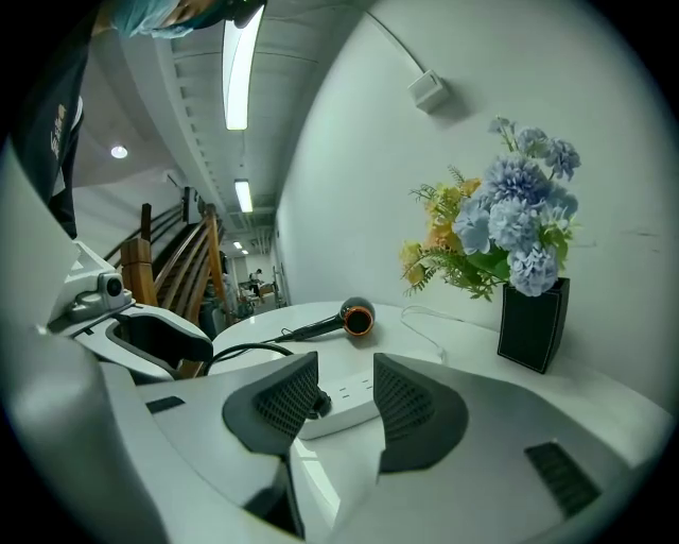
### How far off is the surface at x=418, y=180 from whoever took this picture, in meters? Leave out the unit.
0.394

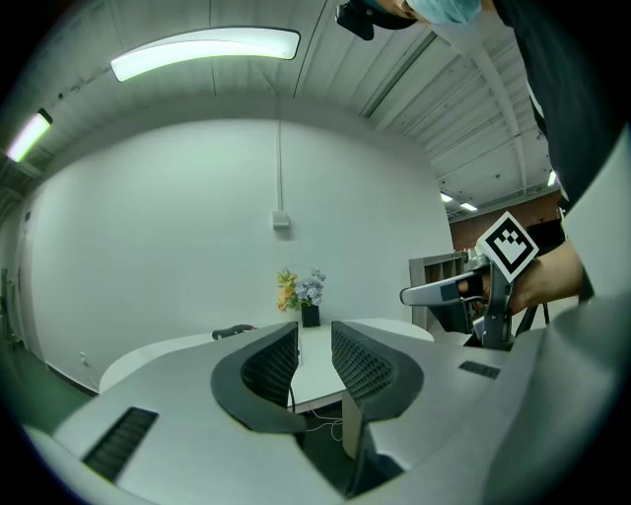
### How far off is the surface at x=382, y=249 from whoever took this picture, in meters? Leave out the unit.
1.100

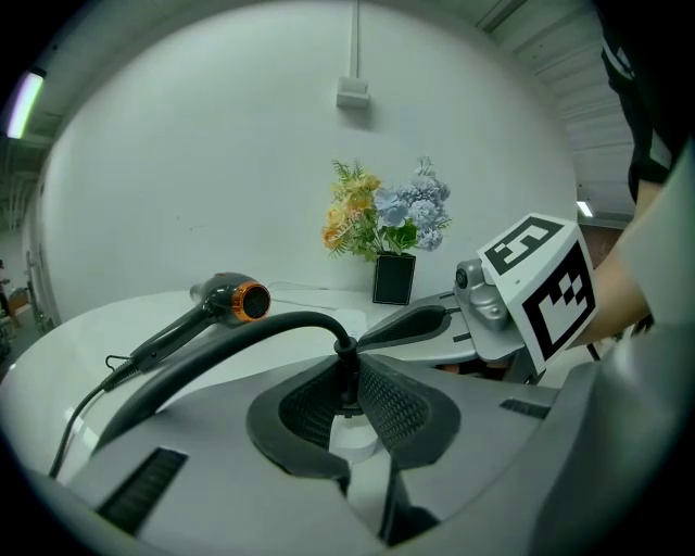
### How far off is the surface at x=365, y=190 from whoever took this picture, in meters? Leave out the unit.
0.264

